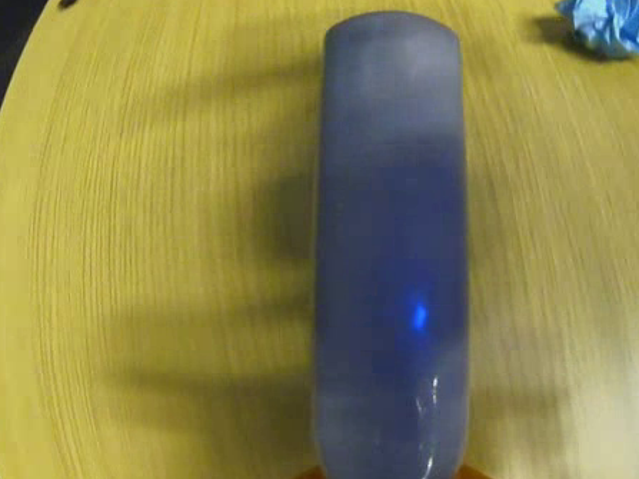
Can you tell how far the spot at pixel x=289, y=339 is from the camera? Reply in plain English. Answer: The distance from the camera to the spot at pixel x=289, y=339 is 16.7 centimeters.
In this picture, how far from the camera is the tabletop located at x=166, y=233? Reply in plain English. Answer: In camera coordinates, the tabletop located at x=166, y=233 has a depth of 19.3 centimeters.
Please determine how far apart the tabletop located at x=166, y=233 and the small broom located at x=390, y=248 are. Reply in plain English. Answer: The Euclidean distance from the tabletop located at x=166, y=233 to the small broom located at x=390, y=248 measures 12.4 centimeters.
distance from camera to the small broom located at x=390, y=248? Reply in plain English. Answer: Along the camera's viewing axis, the small broom located at x=390, y=248 is 10.2 centimeters out.
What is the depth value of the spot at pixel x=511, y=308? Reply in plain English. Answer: As far as I can tell, the spot at pixel x=511, y=308 is 15.3 centimeters from the camera.
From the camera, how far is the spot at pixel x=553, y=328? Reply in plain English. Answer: The z-distance from the camera to the spot at pixel x=553, y=328 is 14.6 centimeters.
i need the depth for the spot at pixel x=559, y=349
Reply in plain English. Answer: The image puts the spot at pixel x=559, y=349 at a depth of 14.4 centimeters.
